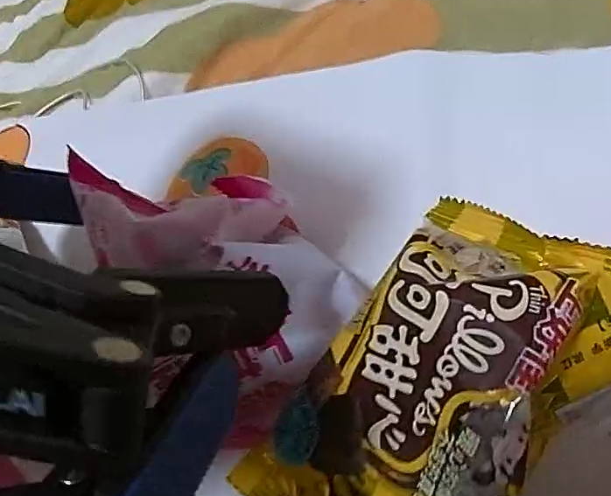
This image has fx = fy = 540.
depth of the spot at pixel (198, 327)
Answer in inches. 3.6 in
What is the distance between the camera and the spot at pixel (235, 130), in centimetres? 20.4 cm
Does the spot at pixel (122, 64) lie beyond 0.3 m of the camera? Yes
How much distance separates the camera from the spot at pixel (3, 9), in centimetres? 75.2 cm
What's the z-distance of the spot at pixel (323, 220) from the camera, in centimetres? 17.4 cm
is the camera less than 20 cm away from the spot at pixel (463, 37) No
